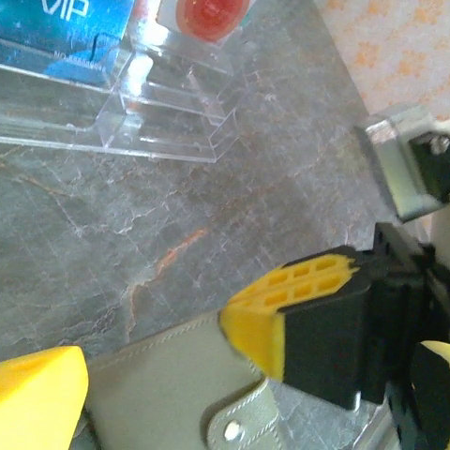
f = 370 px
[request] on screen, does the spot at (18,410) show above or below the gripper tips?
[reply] below
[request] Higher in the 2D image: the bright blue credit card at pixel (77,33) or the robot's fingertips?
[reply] the bright blue credit card at pixel (77,33)
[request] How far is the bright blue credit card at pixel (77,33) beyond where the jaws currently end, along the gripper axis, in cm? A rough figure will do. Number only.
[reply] 13
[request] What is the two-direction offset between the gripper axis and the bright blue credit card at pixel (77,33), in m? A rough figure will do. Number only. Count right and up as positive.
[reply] [-0.09, 0.08]
